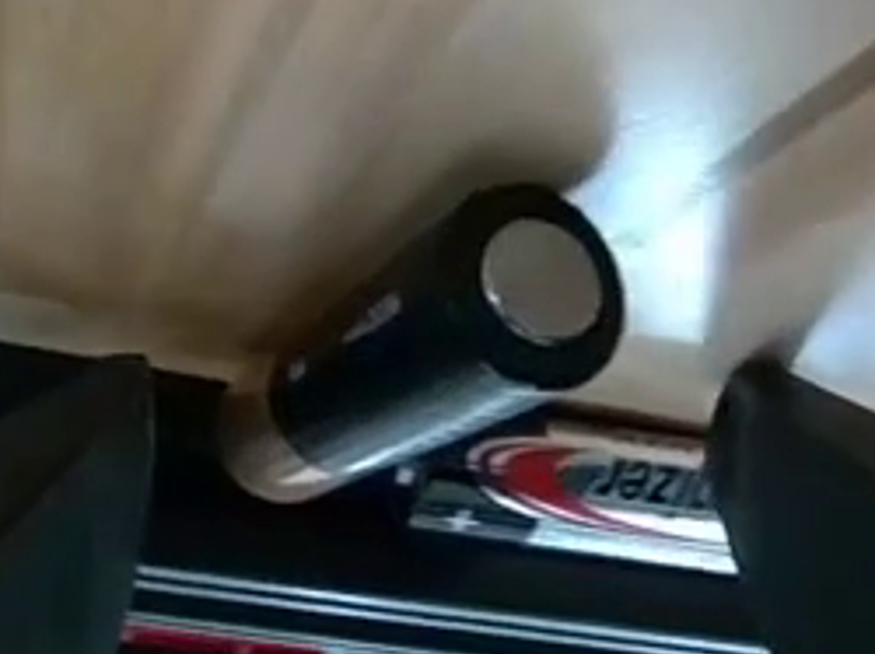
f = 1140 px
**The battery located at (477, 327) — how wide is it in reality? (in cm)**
Roughly 1.3 centimeters.

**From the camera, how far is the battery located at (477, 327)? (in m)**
Roughly 0.073 meters.

